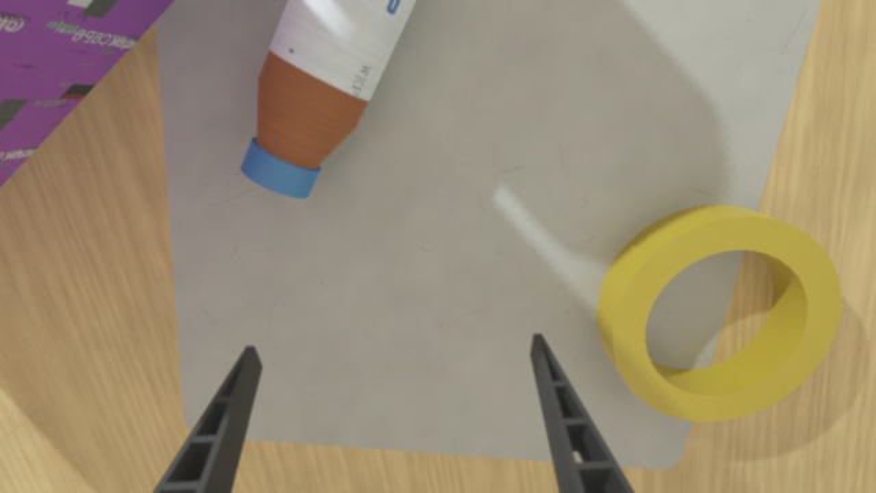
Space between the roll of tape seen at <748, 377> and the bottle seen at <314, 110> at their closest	14 centimetres
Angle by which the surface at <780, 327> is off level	90°
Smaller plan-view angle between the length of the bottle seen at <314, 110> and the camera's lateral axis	62°
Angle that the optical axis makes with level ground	72°
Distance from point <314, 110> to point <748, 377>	24 centimetres
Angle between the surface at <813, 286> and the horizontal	0°
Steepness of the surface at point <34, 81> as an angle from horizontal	90°
